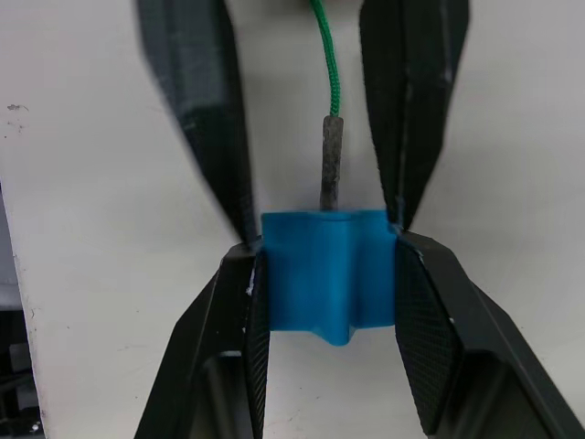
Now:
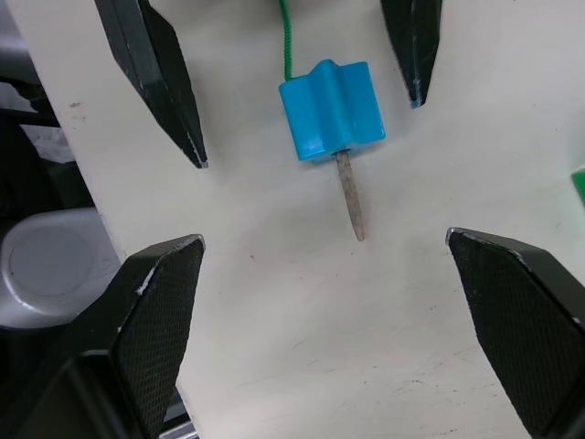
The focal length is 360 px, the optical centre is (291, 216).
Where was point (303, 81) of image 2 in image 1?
moved
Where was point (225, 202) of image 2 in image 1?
[169, 279]
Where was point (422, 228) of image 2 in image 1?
hidden
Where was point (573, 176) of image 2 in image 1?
out of view
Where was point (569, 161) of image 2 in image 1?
out of view
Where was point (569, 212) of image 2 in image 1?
out of view
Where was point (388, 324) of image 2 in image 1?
out of view
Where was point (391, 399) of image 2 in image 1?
out of view
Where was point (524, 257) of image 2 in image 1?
on the gripper
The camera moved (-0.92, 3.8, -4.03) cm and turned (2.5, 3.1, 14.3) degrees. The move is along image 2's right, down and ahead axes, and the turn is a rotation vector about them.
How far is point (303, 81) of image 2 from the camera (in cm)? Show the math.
In image 1: it moved, so can't triangulate
Depth by eye ≈ 12.8 cm
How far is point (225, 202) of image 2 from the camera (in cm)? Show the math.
In image 1: (169, 279)
Lens distortion: small
With the camera's turn undone = (169, 279) rotated by (-2.5, -3.1, -14.3) degrees = (168, 328)
Shift in y = 328 − 202 = 126 px
Pixels from centre = 328 − 216 = 112 px
Depth = (focal length × move down − pixels from centre × move ahead) ÷ shift = (360 × 3.8 − 112 × (-4.03)) ÷ 126 = (1368 − (-451.36)) ÷ 126 = 1819.36 ÷ 126 = 14.4 cm
